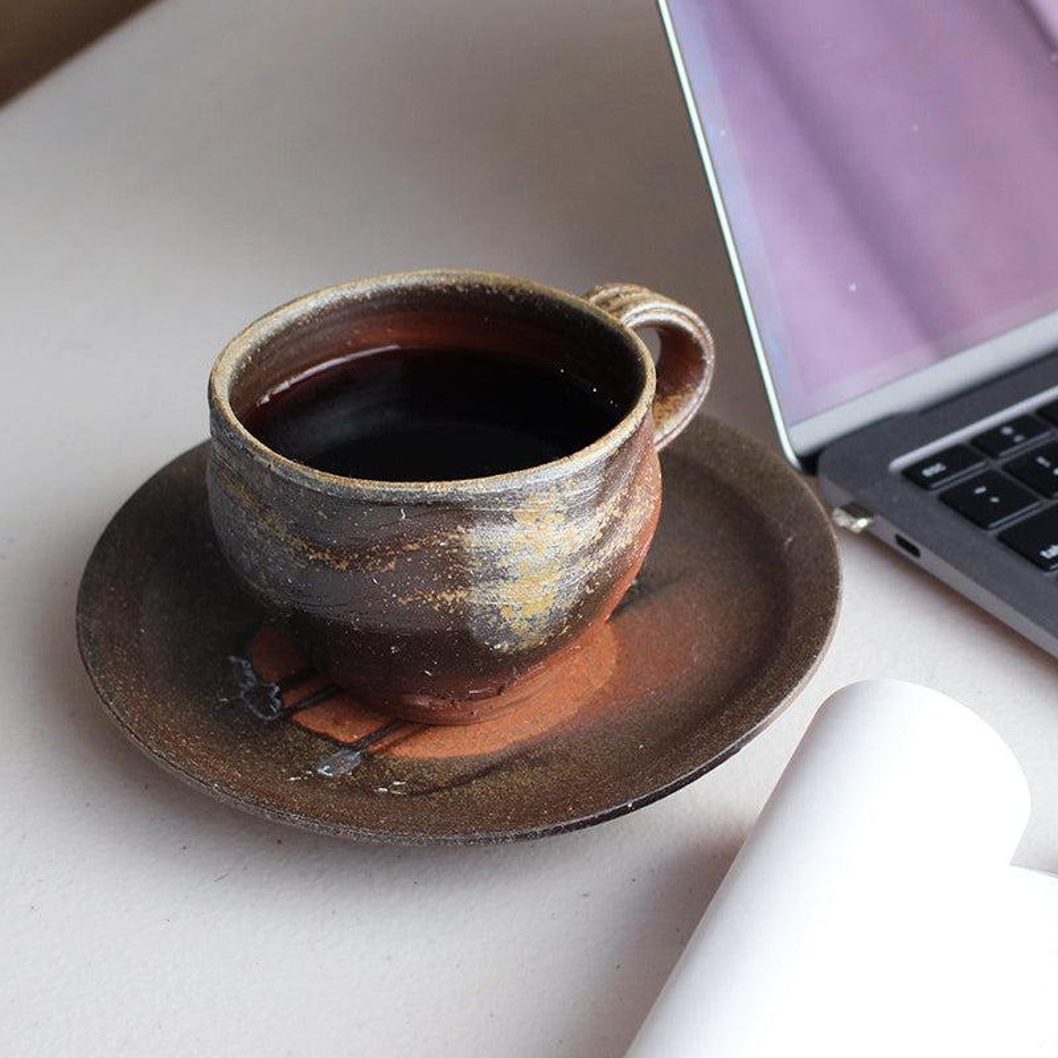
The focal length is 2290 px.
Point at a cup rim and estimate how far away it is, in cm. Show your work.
Pixel: (430, 487)
Opposite edges: (212, 380), (652, 392)
Size in the image = √((652 - 212)² + (392 - 380)²) = 440 px
Actual size ≈ 7.7 cm
Depth = focal length × actual size / size in the image = 2290 × 7.7 / 440 = 40.1 cm
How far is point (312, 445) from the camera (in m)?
0.42
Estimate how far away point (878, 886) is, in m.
0.36
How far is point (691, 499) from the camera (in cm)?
46.6
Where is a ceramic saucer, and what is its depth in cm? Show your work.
Pixel: (501, 767)
Opposite edges: (105, 704), (829, 635)
Size in the image = √((829 - 105)² + (704 - 635)²) = 727 px
Actual size ≈ 13.2 cm
Depth = focal length × actual size / size in the image = 2290 × 13.2 / 727 = 41.6 cm
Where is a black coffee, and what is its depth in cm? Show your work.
Pixel: (430, 414)
Opposite edges: (242, 417), (620, 411)
Size in the image = √((620 - 242)² + (417 - 411)²) = 378 px
Actual size ≈ 7.0 cm
Depth = focal length × actual size / size in the image = 2290 × 7.0 / 378 = 42.4 cm
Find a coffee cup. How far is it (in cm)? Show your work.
Pixel: (446, 474)
Opposite edges: (236, 573), (712, 351)
Size in the image = √((712 - 236)² + (573 - 351)²) = 525 px
Actual size ≈ 9.3 cm
Depth = focal length × actual size / size in the image = 2290 × 9.3 / 525 = 40.6 cm
